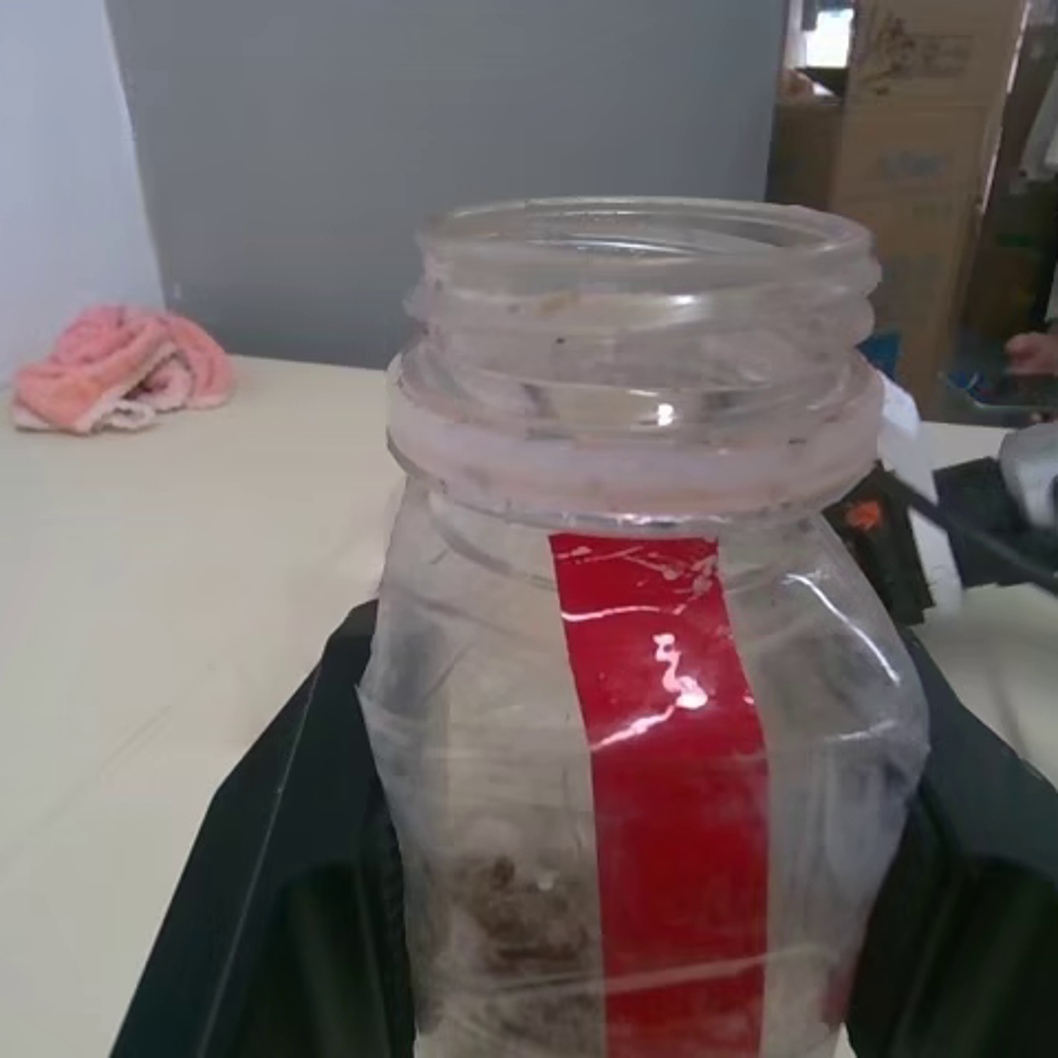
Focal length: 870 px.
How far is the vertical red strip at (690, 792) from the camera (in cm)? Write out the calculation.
Actual size: about 1.1 cm
Opposite edges: (595, 803), (766, 784)
Size in the image = sqrt((766 - 595)^2 + (803 - 784)^2) = 172 px
Distance from the camera = focal length * actual size / size in the image = 870 * 1.1 / 172 = 5.6 cm
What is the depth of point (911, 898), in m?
0.063
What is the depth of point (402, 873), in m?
0.064
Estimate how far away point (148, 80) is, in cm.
72.8
